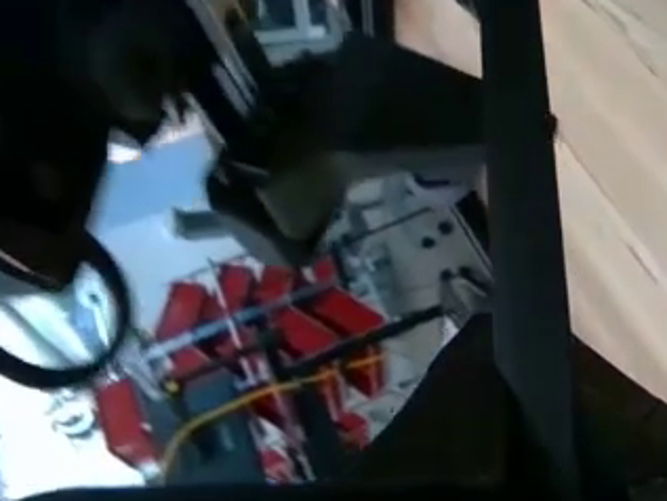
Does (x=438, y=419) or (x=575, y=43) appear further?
(x=575, y=43)

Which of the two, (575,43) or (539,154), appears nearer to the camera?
(539,154)

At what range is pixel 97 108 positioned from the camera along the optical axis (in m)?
0.177

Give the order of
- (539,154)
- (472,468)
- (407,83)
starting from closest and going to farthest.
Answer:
(472,468), (539,154), (407,83)

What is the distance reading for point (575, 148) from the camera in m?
0.371

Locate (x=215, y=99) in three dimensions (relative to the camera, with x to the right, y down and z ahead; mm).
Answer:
(-33, -43, 204)

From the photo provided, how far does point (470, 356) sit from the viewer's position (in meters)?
0.085

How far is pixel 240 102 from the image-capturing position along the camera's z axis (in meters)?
0.205

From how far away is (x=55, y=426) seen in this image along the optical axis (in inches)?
119.14

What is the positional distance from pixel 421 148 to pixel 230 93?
0.200 ft

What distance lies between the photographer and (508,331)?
2.99 inches

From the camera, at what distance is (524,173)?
0.081 metres

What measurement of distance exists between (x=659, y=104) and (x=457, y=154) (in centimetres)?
16.2

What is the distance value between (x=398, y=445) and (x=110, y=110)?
140mm

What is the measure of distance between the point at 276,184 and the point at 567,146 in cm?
23.9

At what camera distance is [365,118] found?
19.0cm

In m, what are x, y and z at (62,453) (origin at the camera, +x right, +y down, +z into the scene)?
(-1.053, 0.804, 2.982)

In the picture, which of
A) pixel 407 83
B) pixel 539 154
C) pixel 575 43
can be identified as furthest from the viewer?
pixel 575 43

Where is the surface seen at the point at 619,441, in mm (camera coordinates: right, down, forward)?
(28, 19, 63)

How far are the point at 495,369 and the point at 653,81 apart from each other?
25.3 centimetres

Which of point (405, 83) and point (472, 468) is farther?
point (405, 83)

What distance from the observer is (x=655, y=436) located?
0.062m
